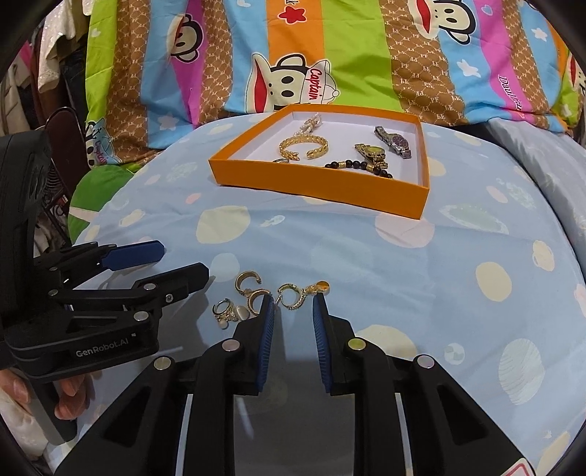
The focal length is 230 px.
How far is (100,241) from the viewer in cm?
21.7

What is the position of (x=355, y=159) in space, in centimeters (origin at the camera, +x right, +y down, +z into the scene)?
(6.9, -9.8, 23.7)

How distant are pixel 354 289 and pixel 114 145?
0.703 metres

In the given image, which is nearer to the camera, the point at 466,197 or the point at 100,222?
the point at 466,197

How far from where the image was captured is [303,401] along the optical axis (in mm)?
96

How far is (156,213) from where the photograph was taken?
227mm

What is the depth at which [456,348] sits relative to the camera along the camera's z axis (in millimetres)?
96

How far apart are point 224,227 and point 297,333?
0.372 feet

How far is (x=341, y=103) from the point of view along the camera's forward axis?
1.353ft

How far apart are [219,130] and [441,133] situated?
1.308 feet

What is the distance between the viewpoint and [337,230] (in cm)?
16.8

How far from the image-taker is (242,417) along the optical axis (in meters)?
0.092

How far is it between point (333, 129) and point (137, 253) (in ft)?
0.976

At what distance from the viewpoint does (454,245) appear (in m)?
0.142

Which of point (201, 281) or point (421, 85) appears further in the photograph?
point (421, 85)

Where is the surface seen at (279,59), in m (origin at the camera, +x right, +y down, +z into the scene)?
(-0.034, -0.430, 0.389)

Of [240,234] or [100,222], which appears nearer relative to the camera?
[240,234]

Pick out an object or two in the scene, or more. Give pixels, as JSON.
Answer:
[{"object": "gold cuff bracelet", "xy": [302, 147]}, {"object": "dark bead bracelet", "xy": [360, 166]}, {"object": "gold hoop earring", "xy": [293, 297]}]
